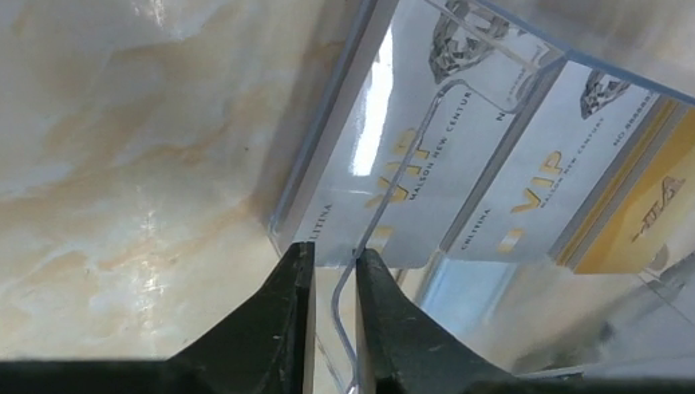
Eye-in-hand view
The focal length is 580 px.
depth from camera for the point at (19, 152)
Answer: 4.6 inches
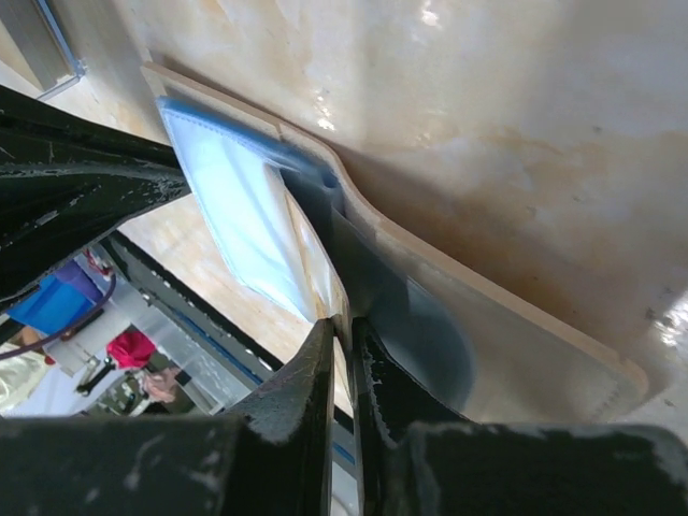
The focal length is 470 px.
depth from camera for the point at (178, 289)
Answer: 16.2 inches
